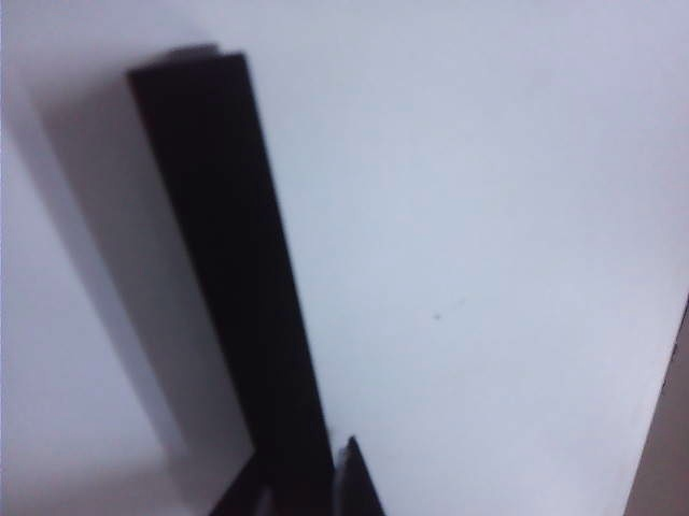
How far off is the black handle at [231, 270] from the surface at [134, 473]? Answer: Approximately 0.054 metres
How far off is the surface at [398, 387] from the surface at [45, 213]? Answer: Approximately 0.075 metres
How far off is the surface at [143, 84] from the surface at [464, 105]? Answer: Approximately 0.049 metres
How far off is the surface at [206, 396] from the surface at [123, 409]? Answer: Approximately 0.016 metres
